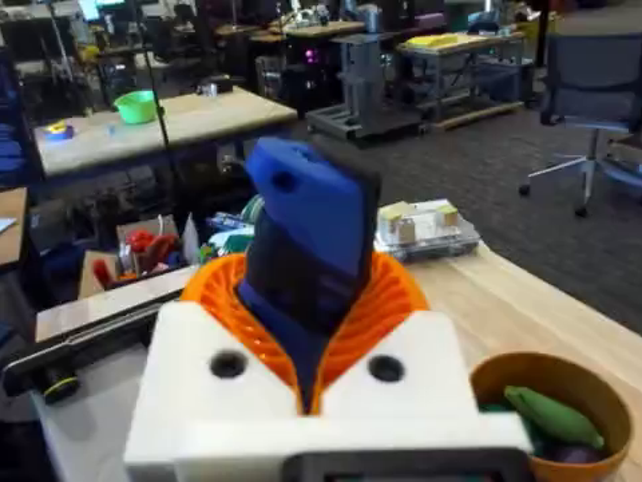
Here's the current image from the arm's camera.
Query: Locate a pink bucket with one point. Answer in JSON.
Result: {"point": null}
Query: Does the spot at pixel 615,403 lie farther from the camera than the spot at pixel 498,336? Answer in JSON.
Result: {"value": false}
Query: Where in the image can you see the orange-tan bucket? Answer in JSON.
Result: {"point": [554, 400]}
